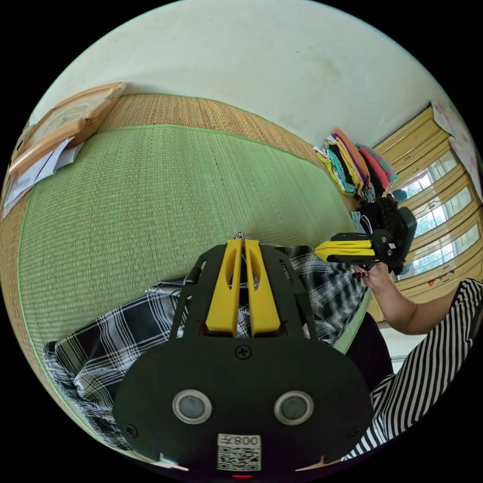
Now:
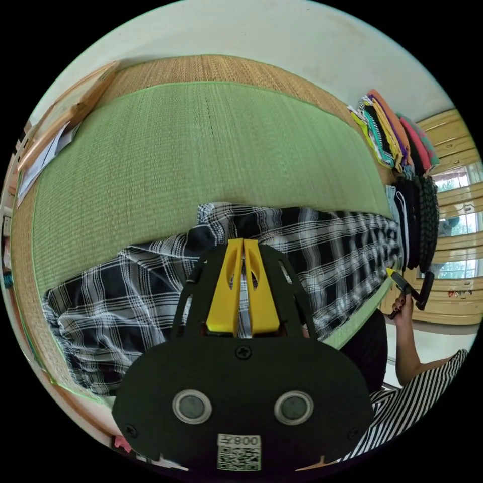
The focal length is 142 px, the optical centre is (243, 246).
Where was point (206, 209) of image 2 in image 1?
hidden
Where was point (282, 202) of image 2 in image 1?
[282, 243]
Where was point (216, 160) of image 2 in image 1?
[231, 210]
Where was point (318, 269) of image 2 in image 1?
[314, 291]
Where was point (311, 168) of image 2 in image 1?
[297, 212]
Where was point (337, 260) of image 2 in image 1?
[327, 283]
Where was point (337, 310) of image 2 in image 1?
[334, 322]
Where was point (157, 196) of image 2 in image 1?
[184, 242]
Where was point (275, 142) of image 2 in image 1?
[270, 193]
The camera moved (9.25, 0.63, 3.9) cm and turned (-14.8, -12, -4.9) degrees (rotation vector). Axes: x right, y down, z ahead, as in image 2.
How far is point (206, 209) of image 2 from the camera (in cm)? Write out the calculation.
Same point in image 1: hidden, so can't triangulate
Depth ≈ 20.6 cm
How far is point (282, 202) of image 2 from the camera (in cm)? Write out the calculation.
Same point in image 1: (282, 243)
Lens distortion: small
With the camera's turn undone = (282, 243) rotated by (14.8, 12, 4.9) degrees = (321, 208)
Shift in x = 321 − 282 = 39 px
Pixels from centre = 321 − 243 = 78 px
Depth = (focal length × move right − pixels from centre × move ahead) / shift = (142 × 9.25 − 78 × 3.9) / 39 = (1313.5 − 304.2) / 39 = 1009.3 / 39 = 25.9 cm
